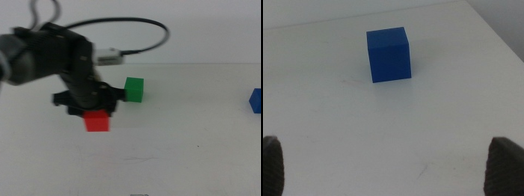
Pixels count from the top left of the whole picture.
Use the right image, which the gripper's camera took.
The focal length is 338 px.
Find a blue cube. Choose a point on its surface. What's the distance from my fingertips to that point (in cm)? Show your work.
Where the fingertips would meet: pixel (386, 158), depth ≈ 11.9 cm
Blue cube: pixel (389, 54), depth ≈ 41.3 cm
Ahead = object depth - fingertip depth = 41.3 - 11.9 = 29.4 cm
Right of the fingertips ≈ 1.9 cm
Down from the fingertips ≈ -4.8 cm
Total distance = √(ahead² + right² + down²) = √(29.4² + 1.9² + (-4.8)²) = 29.8 cm
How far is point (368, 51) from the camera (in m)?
0.410
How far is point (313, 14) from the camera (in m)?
0.635
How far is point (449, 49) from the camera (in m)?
0.489
